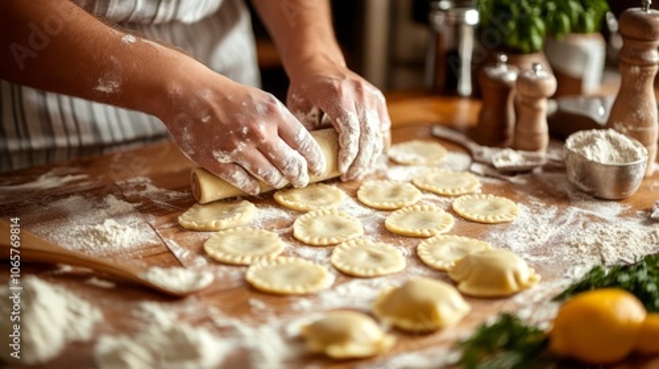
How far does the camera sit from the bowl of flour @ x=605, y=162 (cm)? 110.9
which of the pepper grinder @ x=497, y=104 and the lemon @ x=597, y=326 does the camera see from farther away pepper grinder
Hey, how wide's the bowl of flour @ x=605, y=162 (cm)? 8.1
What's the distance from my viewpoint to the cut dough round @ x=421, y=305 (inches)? 36.0
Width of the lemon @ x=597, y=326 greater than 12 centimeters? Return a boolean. false
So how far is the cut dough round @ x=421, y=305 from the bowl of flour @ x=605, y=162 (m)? 0.296
